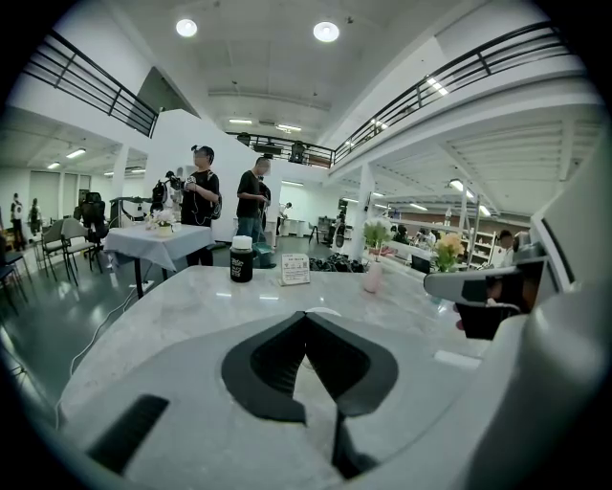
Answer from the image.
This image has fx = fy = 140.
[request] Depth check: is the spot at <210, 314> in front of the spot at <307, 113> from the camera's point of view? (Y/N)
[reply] Y.
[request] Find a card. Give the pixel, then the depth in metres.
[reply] <295, 268>, 0.54 metres
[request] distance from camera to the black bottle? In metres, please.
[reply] 0.47 metres.
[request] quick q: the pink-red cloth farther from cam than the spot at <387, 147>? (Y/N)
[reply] I can't answer that: there isn't a pink-red cloth in the photo.
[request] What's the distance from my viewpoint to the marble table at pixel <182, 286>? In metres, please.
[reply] 0.37 metres.
